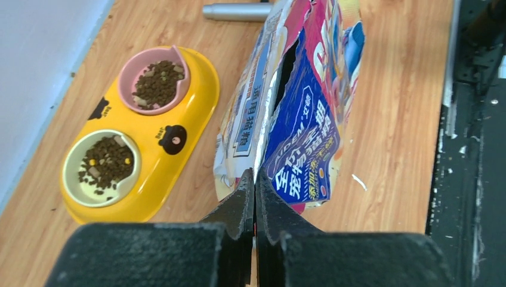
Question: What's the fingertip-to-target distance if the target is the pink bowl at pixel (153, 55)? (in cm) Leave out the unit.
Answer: 42.4

